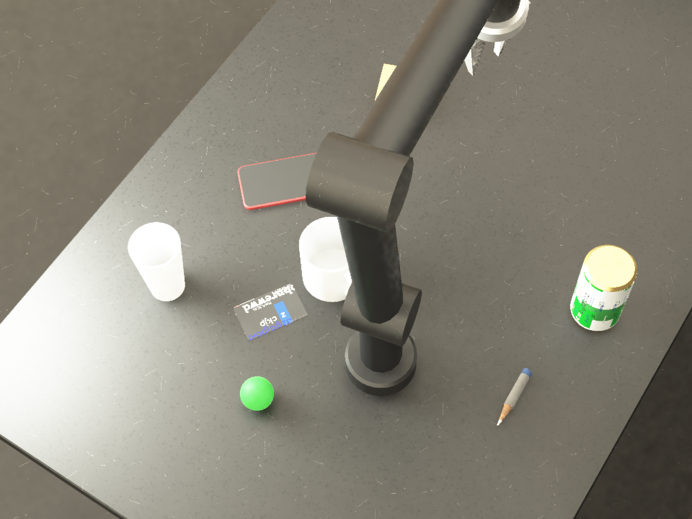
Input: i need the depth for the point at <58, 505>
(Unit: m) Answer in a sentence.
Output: In camera coordinates, the point at <58, 505> has a depth of 2.34 m.
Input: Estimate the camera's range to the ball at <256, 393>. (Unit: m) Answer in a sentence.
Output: Seen from the camera, the ball at <256, 393> lies at a depth of 1.49 m.
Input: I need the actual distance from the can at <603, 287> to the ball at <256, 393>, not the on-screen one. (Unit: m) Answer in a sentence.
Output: The actual distance between the can at <603, 287> and the ball at <256, 393> is close to 0.45 m.
